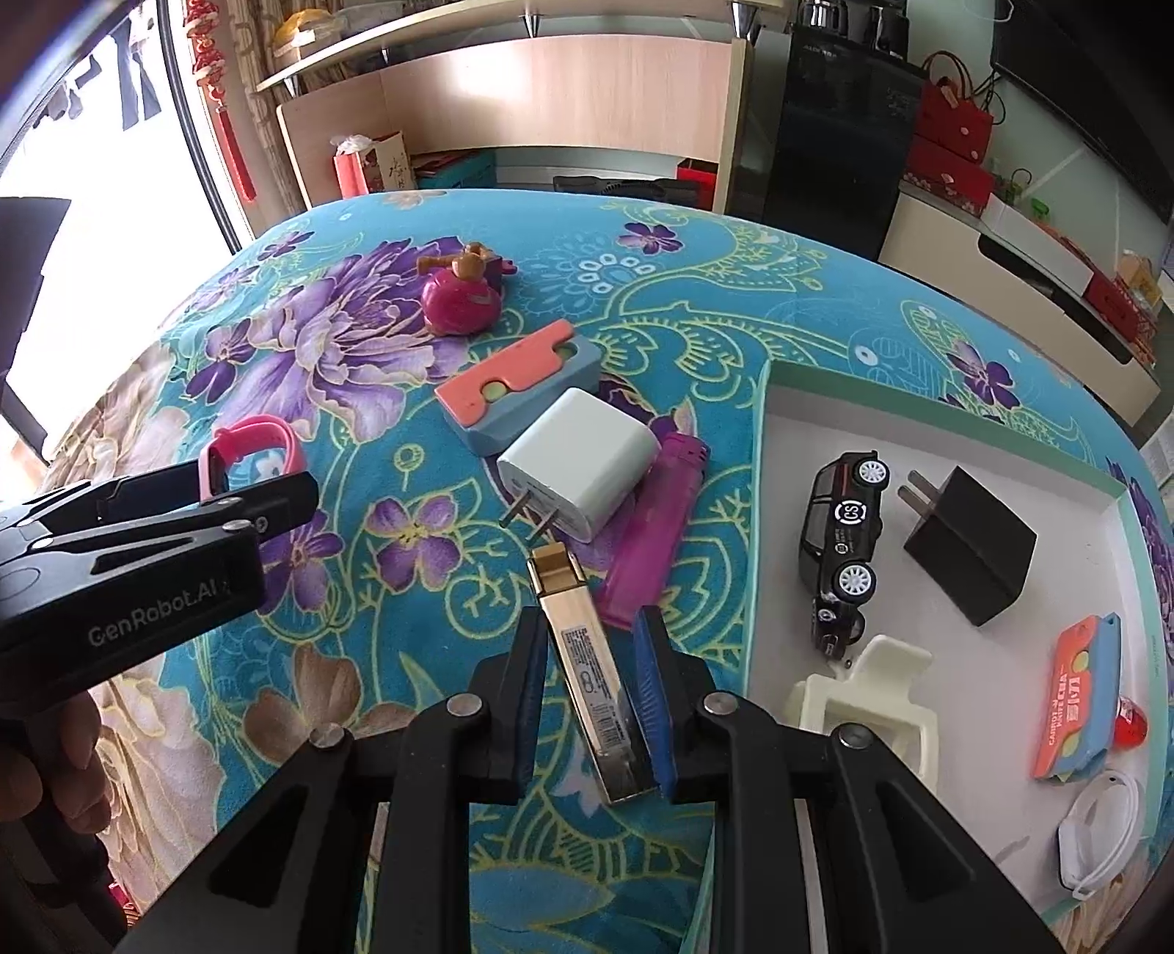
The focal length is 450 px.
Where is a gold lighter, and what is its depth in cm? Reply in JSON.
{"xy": [601, 704], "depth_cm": 11.3}
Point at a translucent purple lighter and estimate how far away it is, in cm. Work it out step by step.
Location: (642, 564)
Opposite edges: (630, 521), (679, 541)
Size in the image = sqrt((679 - 630)**2 + (541 - 521)**2) = 53 px
Actual size ~ 1.9 cm
Depth = focal length * actual size / size in the image = 450 * 1.9 / 53 = 16.1 cm
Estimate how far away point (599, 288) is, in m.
0.236
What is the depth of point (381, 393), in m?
0.203
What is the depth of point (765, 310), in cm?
22.4
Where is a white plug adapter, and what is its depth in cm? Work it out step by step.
Location: (580, 459)
Opposite edges: (522, 434), (616, 508)
Size in the image = sqrt((616 - 522)**2 + (508 - 434)**2) = 120 px
Actual size ~ 4.2 cm
Depth = focal length * actual size / size in the image = 450 * 4.2 / 120 = 15.8 cm
